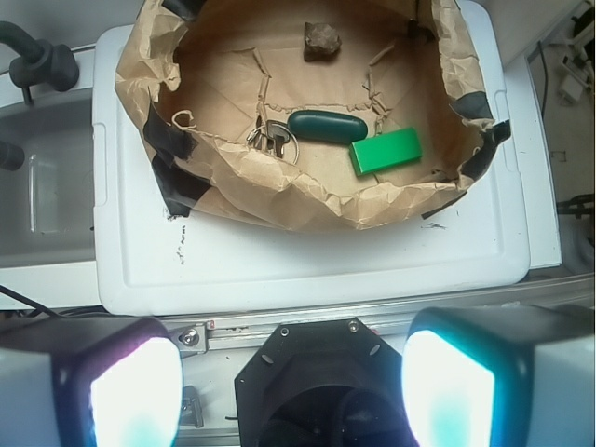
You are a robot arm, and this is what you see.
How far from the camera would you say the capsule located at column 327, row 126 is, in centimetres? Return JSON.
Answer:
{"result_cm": 27.9}
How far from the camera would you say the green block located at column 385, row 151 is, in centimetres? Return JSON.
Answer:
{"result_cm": 27.6}
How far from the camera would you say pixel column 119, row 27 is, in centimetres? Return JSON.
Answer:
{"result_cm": 29.6}
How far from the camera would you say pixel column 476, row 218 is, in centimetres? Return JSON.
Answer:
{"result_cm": 27.5}
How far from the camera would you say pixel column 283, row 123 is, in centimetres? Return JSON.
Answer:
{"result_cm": 29.2}
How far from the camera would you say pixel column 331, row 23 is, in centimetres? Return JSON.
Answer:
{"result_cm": 29.5}
